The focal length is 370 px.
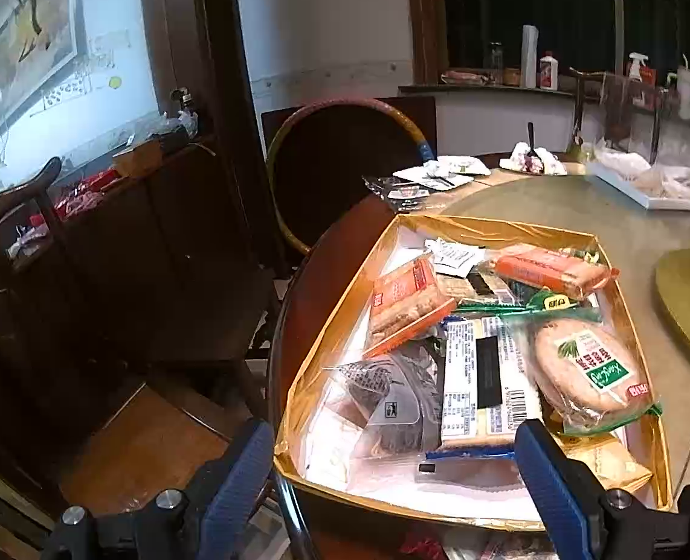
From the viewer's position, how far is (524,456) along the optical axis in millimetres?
91

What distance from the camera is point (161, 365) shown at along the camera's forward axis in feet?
2.694

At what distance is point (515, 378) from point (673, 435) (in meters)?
0.189

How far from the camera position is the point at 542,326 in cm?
20.4

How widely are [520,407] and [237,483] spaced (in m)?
0.154

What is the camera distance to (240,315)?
0.939 metres

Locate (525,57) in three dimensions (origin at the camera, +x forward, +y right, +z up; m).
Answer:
(1.240, 0.712, 0.975)

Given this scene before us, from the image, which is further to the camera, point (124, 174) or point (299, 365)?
point (124, 174)

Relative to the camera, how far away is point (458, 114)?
1444mm

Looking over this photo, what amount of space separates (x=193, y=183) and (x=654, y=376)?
4.214 ft

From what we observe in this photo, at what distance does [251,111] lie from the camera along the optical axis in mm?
1476

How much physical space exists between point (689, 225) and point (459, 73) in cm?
118.8

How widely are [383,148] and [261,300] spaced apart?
0.947 m

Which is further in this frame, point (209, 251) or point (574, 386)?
point (209, 251)

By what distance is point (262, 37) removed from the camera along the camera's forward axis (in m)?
1.423

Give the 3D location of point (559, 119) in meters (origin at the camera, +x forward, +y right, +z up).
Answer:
(1.321, 0.893, 0.736)

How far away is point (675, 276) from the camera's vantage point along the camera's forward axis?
13.29 inches

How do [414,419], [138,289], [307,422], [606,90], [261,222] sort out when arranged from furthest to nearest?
[261,222] > [606,90] > [138,289] > [307,422] > [414,419]

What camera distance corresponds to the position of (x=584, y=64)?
3.832 feet

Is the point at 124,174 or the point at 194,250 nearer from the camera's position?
the point at 124,174

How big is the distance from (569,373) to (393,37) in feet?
5.217

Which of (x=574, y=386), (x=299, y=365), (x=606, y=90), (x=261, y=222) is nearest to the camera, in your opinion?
(x=574, y=386)

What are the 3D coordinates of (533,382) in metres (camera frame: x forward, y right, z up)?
(0.185, 0.105, -0.056)
